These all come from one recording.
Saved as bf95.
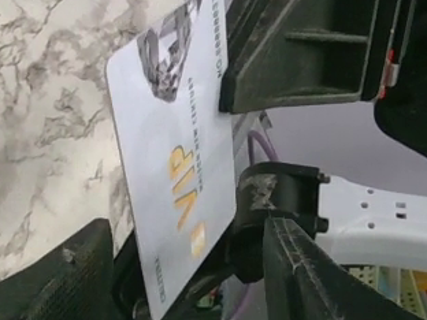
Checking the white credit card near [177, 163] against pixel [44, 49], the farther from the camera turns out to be pixel [44, 49].
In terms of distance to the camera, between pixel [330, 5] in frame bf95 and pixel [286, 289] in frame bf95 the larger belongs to pixel [330, 5] in frame bf95.
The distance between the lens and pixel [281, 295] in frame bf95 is 11.3cm.
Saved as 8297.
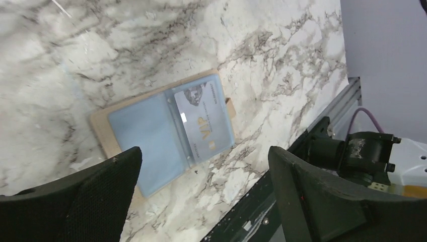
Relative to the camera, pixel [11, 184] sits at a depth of 16.2cm.
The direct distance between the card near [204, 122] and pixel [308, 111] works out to 28.6cm.
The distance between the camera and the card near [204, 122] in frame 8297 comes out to 26.1cm.
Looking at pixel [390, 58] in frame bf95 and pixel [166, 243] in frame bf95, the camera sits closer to pixel [166, 243] in frame bf95.
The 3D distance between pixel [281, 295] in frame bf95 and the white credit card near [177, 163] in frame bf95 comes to 6.0cm.
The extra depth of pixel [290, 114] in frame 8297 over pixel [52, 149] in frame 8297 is 23.4cm.
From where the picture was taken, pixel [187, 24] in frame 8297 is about 24.8cm away.
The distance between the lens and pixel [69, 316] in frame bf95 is 10.2cm.
